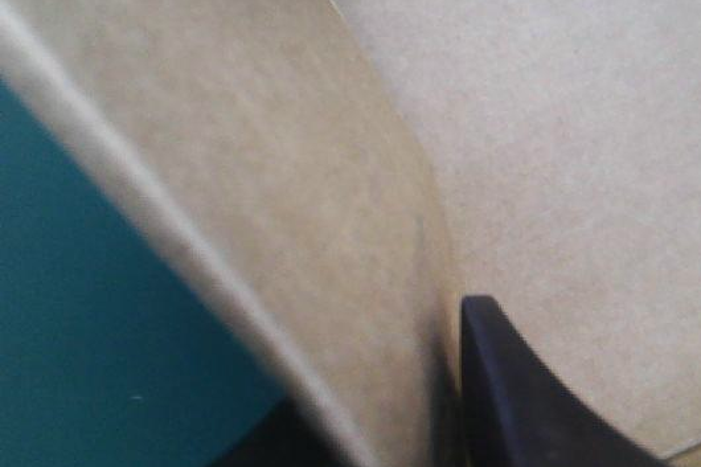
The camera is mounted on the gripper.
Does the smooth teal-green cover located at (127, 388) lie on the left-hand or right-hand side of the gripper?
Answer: Left.
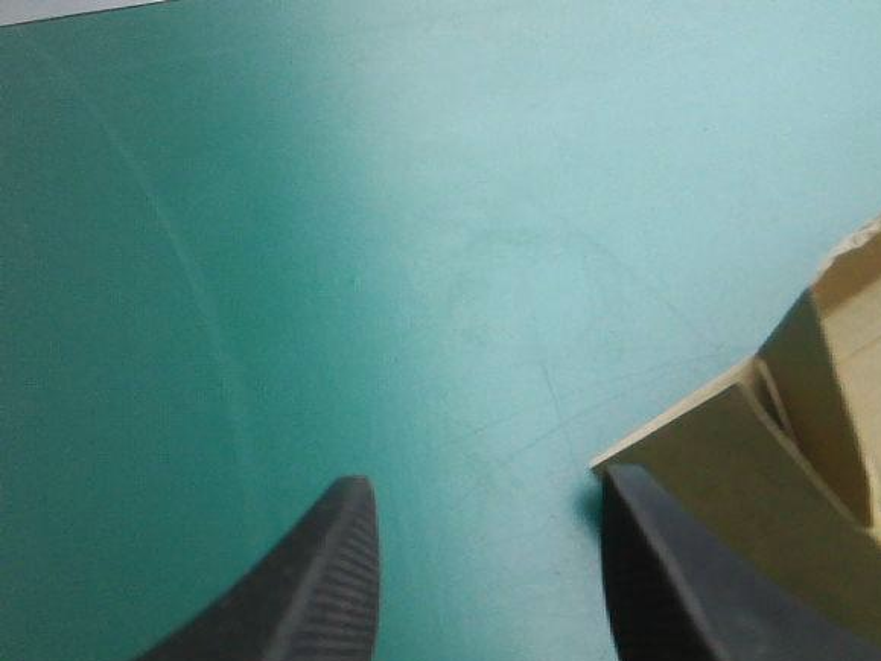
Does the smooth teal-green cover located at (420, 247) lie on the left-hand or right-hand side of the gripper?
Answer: Left.
